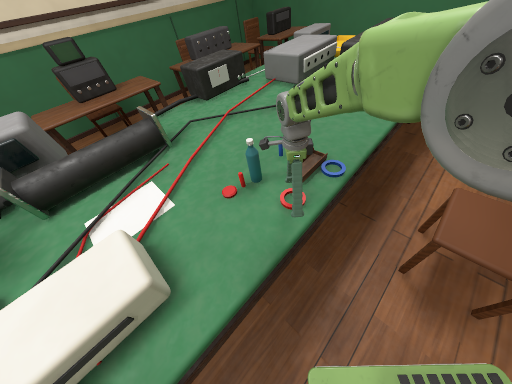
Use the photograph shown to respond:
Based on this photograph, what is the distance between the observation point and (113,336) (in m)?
0.488

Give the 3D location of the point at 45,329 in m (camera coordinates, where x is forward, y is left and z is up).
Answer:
(0.457, 0.515, -0.336)

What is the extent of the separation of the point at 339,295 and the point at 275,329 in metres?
0.449

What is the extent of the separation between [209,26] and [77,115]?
3373 mm

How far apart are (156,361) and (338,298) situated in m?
1.057

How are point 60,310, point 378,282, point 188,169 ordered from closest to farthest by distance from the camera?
point 60,310 < point 188,169 < point 378,282

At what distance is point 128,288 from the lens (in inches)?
19.54

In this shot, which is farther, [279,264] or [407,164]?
[407,164]

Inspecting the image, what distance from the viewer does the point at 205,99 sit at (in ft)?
5.324

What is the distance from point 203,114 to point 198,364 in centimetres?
146.5

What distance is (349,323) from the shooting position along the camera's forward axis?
1086 mm

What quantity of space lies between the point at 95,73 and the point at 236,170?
2.405m

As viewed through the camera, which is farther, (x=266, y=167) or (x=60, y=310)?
(x=266, y=167)

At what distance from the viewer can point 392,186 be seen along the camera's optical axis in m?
1.684

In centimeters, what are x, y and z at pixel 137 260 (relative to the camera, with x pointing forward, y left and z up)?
(55.4, 35.1, -20.3)

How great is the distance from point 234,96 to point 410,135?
200.2 cm

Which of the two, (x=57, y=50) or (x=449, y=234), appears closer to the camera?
(x=449, y=234)

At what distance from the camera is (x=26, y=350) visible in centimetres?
43.3

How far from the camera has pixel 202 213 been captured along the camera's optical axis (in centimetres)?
81.1

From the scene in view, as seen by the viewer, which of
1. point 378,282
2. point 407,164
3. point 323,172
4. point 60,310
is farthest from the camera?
point 407,164

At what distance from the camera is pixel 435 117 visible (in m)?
0.122

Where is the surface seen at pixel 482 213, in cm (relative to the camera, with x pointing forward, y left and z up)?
(94.9, -114.9, -10.9)

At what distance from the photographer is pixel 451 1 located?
8.081 feet
